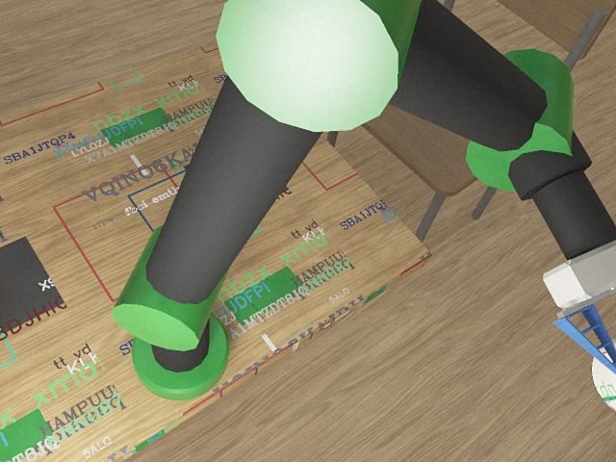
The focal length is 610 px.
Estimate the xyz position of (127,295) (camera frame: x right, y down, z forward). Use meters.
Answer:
(-0.182, 0.065, 0.618)

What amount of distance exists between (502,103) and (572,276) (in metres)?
0.171

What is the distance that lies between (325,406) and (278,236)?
806mm

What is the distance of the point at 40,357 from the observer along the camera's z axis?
80.6cm

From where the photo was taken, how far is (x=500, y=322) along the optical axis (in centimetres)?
182.6

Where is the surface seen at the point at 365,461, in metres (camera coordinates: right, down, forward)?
(0.146, 0.589, 1.549)

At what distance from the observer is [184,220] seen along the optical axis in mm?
500

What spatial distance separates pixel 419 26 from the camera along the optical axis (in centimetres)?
34.6

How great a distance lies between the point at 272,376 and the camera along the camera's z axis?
1.643 m

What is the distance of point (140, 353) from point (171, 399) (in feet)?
0.238

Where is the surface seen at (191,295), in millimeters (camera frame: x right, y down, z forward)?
(-115, 64, 601)

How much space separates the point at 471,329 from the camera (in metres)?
1.800

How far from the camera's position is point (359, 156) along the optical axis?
212.7cm

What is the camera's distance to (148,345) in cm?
79.7

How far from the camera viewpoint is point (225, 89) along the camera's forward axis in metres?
0.391

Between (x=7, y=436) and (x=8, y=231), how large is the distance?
0.303 meters

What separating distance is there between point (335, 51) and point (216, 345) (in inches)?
22.84
